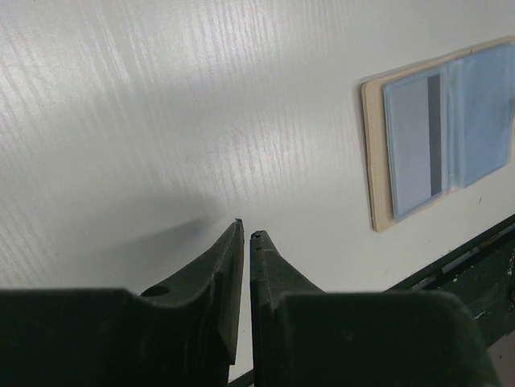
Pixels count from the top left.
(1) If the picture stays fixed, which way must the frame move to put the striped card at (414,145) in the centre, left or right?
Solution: Right.
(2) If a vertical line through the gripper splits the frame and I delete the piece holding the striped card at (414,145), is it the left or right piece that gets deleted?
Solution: Right.
